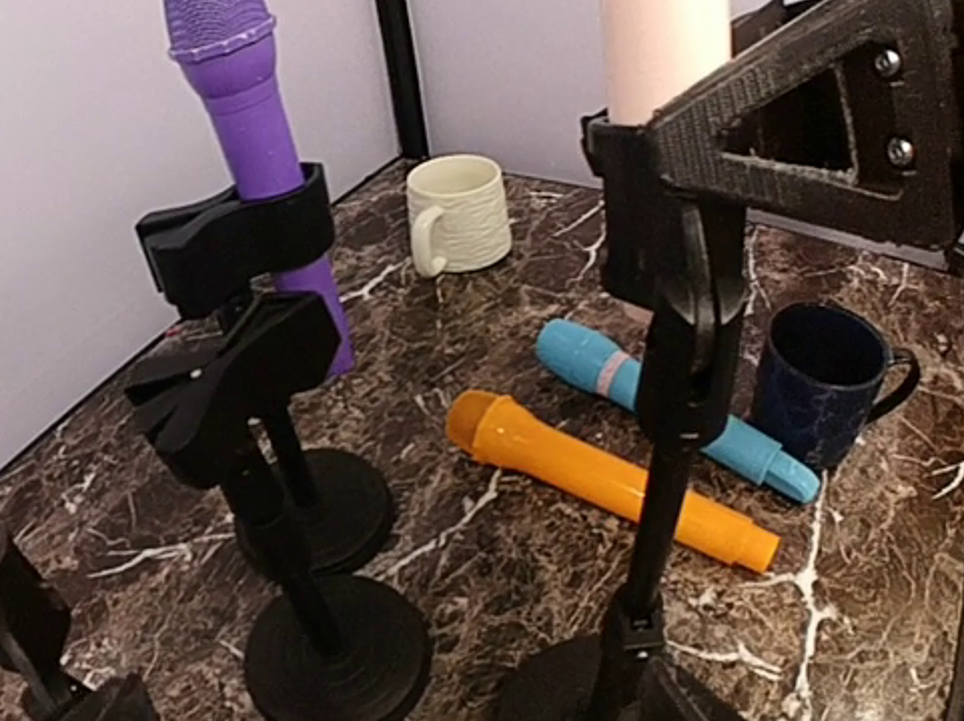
<question>Would lifting the purple microphone seen at x=221, y=23 straight up in the picture leave it on the right side of the image?
A. no B. yes</question>
<answer>A</answer>
<question>To crop the purple microphone seen at x=221, y=23 out of this picture while leaving the orange microphone seen at x=488, y=423 in, which edge, right or left, should the crop come from?
A. right B. left</question>
<answer>B</answer>
